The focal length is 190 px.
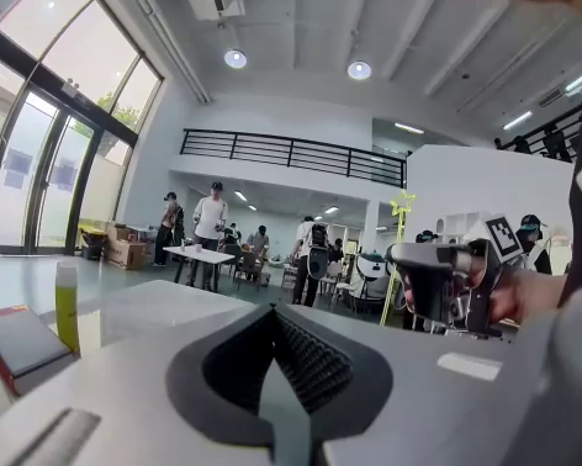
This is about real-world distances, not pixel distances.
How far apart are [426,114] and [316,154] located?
4028 millimetres

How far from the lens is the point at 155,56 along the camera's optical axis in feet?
7.50

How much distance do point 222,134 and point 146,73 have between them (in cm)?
245.6

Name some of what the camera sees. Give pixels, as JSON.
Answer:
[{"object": "stick", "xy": [398, 222]}]

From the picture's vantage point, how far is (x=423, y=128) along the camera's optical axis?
4.62 metres

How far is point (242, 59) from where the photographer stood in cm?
303.5

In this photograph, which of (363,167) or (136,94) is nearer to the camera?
(136,94)

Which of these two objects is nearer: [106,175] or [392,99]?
[106,175]

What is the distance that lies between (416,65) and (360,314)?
21.319 feet

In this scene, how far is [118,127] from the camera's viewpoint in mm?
2375

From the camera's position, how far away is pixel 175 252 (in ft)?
6.07

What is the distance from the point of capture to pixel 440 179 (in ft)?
10.49

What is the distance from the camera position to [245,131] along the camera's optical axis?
4317 millimetres

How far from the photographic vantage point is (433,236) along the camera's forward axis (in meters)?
2.63

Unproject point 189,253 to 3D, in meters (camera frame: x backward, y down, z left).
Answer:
(-1.954, 0.255, 1.160)

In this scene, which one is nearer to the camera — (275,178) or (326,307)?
(326,307)

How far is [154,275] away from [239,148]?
352.4 cm

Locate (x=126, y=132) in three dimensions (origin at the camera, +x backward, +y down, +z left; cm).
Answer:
(-259.5, -200.0, 333.5)
